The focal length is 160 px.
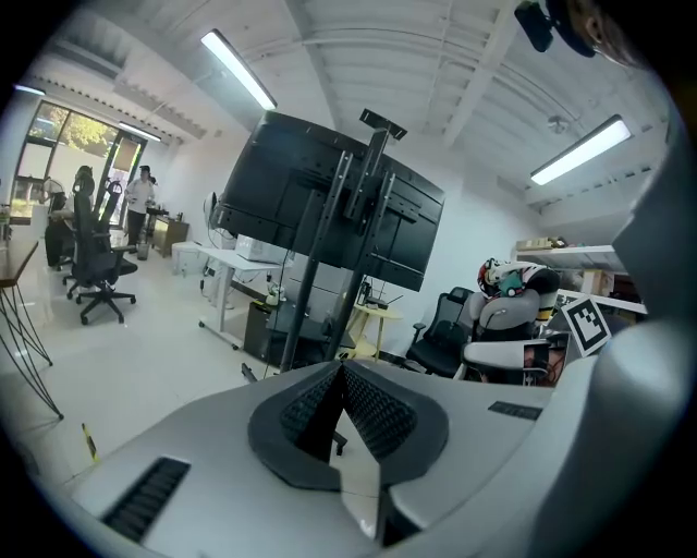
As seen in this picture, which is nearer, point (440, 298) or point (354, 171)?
point (354, 171)

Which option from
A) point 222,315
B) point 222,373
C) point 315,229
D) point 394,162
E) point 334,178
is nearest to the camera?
point 334,178

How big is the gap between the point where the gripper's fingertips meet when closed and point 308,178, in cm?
75.7

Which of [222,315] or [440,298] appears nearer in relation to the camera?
[222,315]

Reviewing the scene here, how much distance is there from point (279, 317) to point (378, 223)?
28.18 inches

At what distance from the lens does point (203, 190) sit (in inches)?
87.83

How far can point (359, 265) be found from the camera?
2.389 ft

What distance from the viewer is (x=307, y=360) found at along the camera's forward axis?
4.531ft

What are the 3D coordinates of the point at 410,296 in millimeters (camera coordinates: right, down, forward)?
(745, 262, 1849)

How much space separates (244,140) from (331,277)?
3042 millimetres

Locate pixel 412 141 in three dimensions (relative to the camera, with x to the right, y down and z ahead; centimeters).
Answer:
(85.4, -173.8, 171.0)

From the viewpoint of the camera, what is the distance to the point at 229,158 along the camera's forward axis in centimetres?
220.8

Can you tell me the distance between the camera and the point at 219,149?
2.17 meters

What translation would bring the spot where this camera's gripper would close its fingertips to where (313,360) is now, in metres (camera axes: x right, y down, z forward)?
(-0.313, 0.731, 1.284)

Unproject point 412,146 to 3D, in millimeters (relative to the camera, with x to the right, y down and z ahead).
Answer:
(844, -1647, 1718)

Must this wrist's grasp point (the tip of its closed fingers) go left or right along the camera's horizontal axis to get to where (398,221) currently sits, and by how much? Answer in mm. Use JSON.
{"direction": "right", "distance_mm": 281}

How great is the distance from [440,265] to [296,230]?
1.75 metres

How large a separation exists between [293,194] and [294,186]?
0.128ft

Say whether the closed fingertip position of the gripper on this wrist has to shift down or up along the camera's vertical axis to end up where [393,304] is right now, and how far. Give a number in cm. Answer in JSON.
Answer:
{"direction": "down", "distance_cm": 29.3}

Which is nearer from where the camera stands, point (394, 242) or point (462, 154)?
point (394, 242)

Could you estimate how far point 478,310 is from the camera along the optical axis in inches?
22.14

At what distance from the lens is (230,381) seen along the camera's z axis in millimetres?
934

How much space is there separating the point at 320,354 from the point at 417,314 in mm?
1213

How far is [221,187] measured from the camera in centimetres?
225.1

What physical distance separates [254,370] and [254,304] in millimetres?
550

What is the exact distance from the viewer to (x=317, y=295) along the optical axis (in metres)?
1.62

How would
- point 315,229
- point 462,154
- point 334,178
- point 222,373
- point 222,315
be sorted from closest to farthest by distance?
point 334,178
point 315,229
point 222,373
point 222,315
point 462,154
